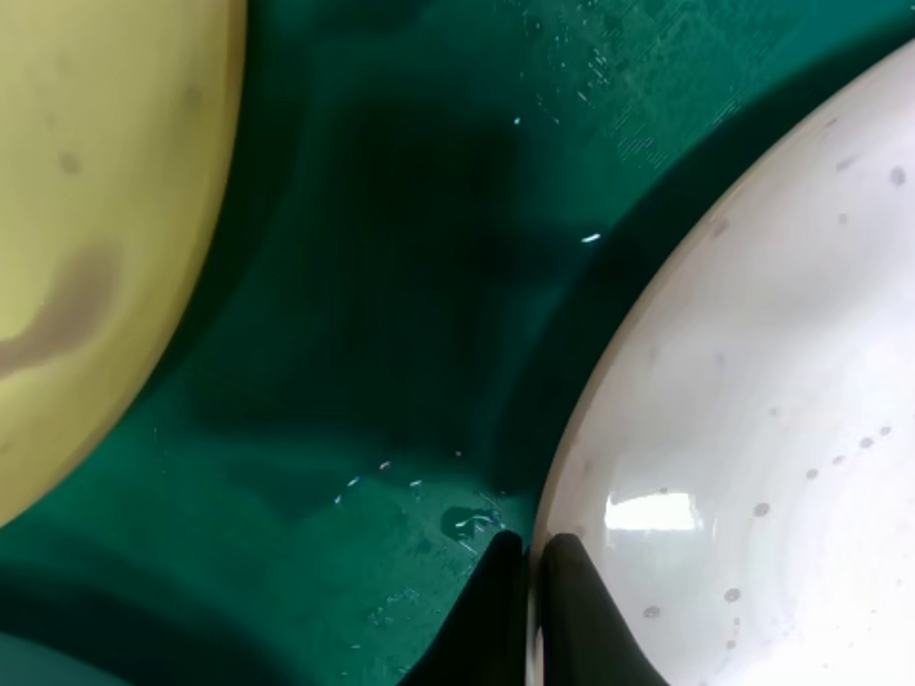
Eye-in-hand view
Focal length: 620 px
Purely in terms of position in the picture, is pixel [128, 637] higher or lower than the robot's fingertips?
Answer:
lower
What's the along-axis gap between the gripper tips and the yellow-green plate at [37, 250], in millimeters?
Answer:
11 millimeters
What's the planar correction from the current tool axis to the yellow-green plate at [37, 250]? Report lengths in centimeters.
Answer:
left: 6.8 centimeters and up: 4.7 centimeters
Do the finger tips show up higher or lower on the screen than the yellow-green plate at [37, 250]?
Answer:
lower
